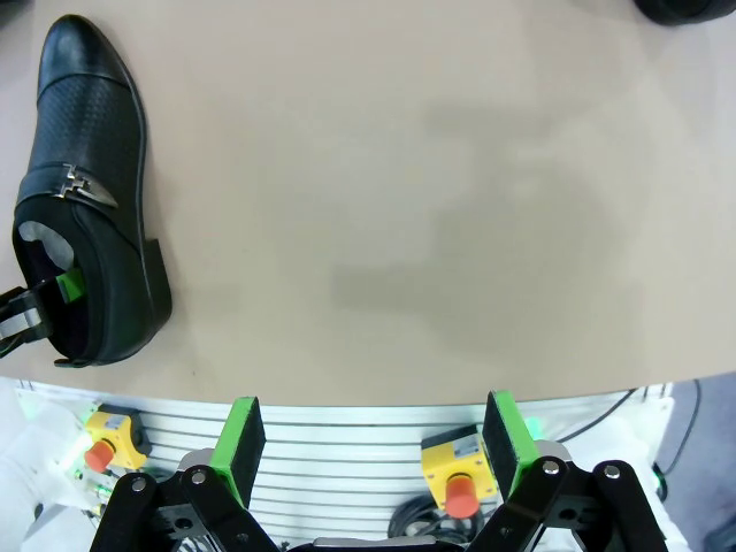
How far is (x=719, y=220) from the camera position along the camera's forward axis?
0.807 feet

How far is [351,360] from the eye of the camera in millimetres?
311

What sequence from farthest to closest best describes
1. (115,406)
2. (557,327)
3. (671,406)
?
(115,406), (671,406), (557,327)

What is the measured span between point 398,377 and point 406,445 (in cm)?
22.8

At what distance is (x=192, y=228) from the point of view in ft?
0.94

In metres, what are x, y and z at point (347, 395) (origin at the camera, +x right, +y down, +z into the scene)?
(-0.016, 0.087, 0.322)

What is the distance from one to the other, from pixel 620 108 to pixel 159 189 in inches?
13.25

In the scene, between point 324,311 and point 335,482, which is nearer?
point 324,311

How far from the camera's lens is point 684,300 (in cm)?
27.0

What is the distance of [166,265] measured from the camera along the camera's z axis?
0.982 ft

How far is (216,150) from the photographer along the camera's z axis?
0.879 ft

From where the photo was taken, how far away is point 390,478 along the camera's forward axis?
20.38 inches

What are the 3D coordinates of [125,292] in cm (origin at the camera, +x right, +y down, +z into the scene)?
(-15.9, 0.5, 24.3)

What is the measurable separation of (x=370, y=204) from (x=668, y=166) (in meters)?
0.22

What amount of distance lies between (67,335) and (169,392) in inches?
4.76

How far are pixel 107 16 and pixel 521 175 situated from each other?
0.34 metres

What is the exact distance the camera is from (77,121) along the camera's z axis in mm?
213

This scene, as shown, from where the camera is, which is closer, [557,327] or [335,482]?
[557,327]

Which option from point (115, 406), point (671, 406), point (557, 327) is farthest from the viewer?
point (115, 406)

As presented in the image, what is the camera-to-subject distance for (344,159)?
264mm

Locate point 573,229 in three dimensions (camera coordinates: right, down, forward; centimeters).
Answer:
(14.2, -3.8, 26.4)

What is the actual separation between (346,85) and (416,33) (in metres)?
0.06
